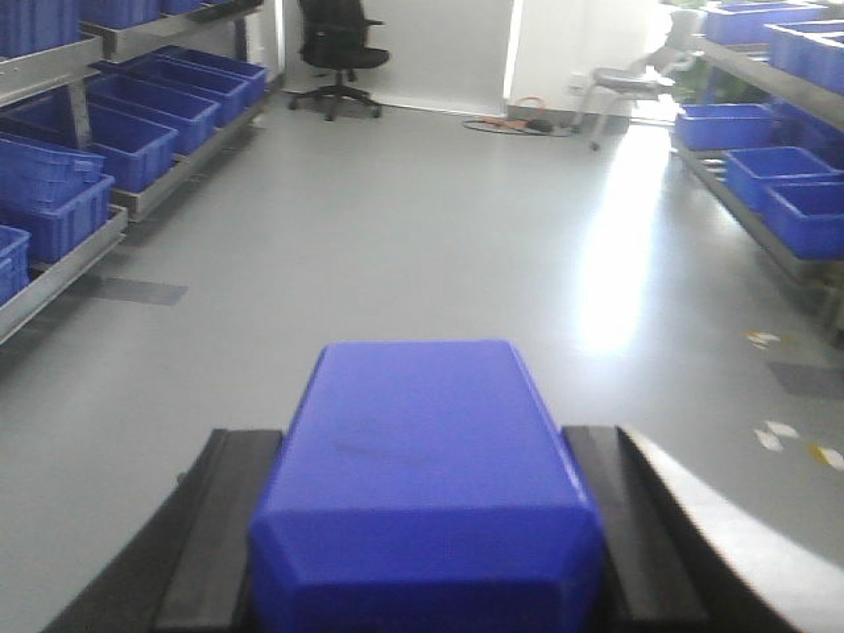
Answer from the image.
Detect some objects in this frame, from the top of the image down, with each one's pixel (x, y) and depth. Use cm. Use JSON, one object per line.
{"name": "blue plastic bin", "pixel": [790, 48], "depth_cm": 254.0}
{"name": "blue plastic bin", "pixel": [228, 90], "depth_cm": 330.1}
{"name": "blue plastic bin", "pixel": [193, 116], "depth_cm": 288.0}
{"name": "blue plastic bin", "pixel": [749, 173], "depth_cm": 269.9}
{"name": "blue plastic bin", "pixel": [34, 174], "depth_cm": 168.1}
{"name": "blue plastic bin", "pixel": [809, 219], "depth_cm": 224.9}
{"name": "blue plastic bin", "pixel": [56, 232], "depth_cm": 173.5}
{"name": "blue plastic bin", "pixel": [13, 241], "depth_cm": 159.6}
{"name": "metal shelf rack", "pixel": [53, 280], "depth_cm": 175.6}

